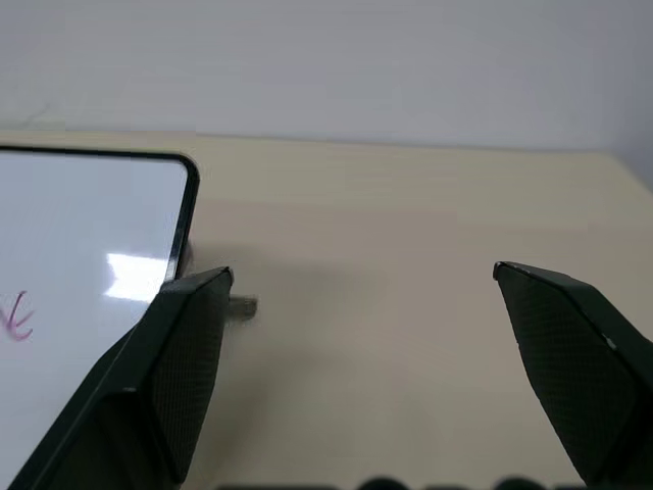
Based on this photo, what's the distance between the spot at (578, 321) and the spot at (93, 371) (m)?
0.081 m
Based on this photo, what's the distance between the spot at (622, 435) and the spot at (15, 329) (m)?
0.219 m
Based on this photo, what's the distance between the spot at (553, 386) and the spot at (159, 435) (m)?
0.073 m
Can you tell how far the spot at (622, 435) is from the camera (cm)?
6.2 cm
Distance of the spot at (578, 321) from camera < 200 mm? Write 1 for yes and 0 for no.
1
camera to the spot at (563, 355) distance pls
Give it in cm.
7.5 cm
